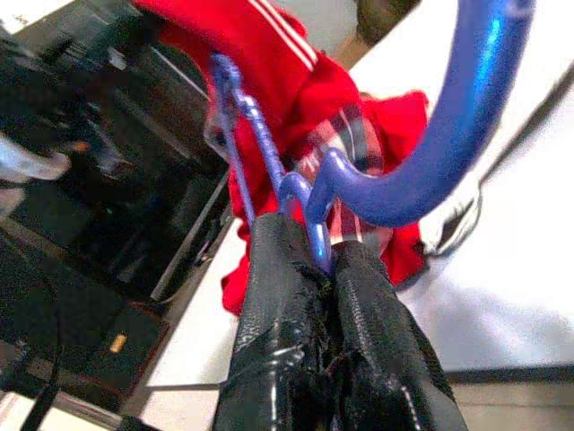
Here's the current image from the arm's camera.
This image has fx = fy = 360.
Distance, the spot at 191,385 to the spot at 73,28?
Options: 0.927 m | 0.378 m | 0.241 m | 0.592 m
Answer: 0.378 m
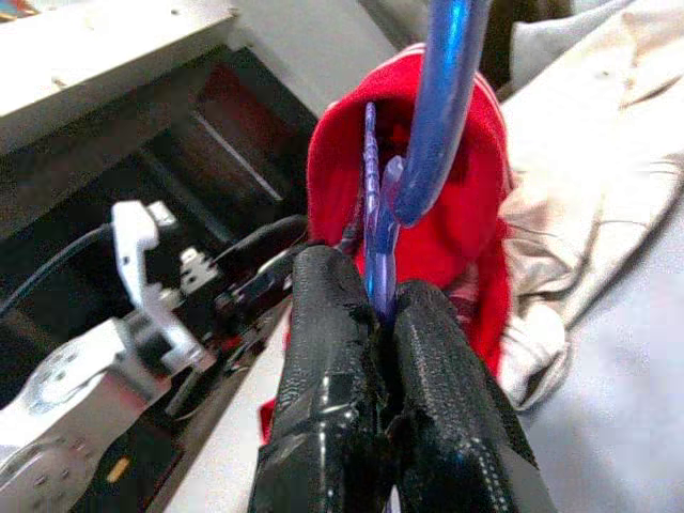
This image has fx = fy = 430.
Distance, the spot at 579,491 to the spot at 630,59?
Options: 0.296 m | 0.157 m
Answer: 0.296 m
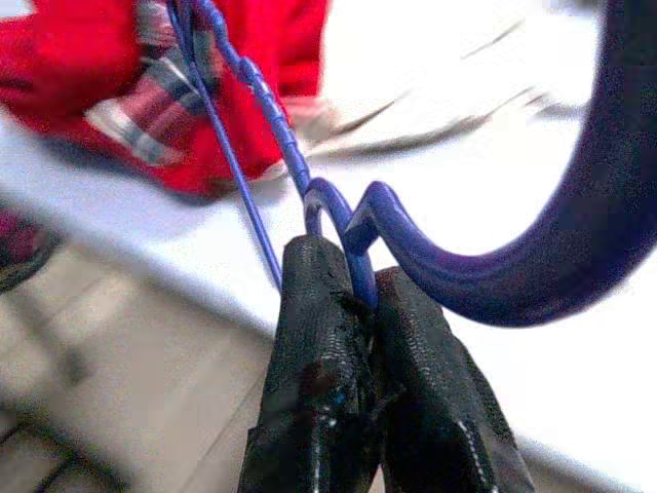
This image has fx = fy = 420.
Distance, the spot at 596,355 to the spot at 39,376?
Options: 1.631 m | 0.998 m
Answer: 0.998 m
